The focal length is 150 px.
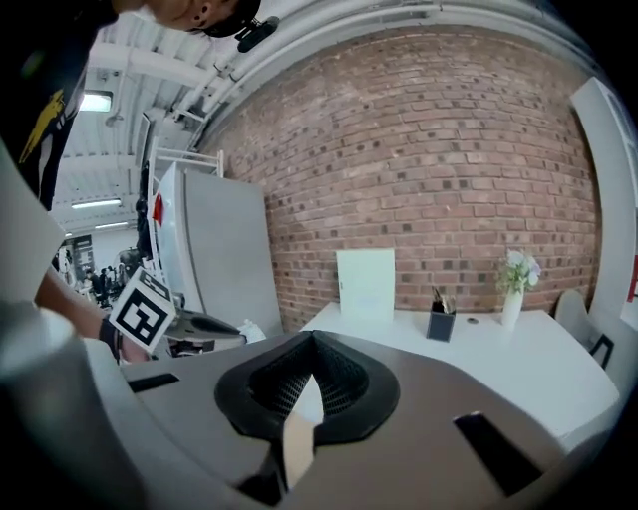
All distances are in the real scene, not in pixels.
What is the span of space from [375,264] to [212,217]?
0.76m

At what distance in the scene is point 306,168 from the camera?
811 millimetres

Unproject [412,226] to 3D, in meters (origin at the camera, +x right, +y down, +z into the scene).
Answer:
(0.427, -0.118, 0.619)

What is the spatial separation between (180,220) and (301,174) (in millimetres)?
664

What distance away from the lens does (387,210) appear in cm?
65.9

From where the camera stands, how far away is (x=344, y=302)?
2.297ft

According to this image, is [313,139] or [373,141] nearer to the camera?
[373,141]

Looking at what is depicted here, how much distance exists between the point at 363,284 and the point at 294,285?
51.4 cm

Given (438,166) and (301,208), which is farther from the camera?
(301,208)

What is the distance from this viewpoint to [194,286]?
1.747 ft

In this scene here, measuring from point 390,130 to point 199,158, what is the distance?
1464 mm

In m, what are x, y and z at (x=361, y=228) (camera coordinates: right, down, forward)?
(0.214, -0.120, 0.733)

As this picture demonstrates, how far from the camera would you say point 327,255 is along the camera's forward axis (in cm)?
84.6

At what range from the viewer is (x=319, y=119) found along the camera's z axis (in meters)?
0.71

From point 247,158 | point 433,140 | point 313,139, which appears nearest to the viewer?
point 433,140

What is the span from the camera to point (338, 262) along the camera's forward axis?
2.228 ft

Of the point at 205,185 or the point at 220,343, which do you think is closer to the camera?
the point at 220,343

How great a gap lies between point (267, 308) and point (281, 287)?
0.19 meters

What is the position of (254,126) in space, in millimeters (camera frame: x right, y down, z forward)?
(-504, -1003, 934)

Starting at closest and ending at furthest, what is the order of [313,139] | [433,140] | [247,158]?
[433,140], [313,139], [247,158]

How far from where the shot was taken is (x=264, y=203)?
100.4 cm

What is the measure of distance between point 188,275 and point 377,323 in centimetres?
83.7

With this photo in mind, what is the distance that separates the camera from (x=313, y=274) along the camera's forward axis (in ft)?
2.99
